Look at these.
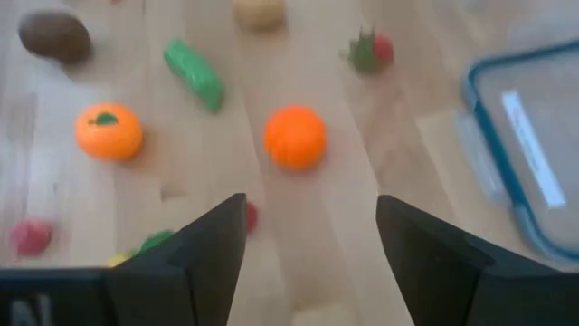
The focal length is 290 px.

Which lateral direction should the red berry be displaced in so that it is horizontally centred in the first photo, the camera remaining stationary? Left.
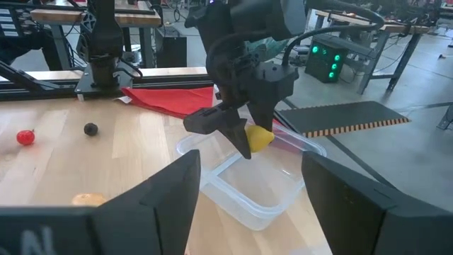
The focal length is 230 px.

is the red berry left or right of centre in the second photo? Left.
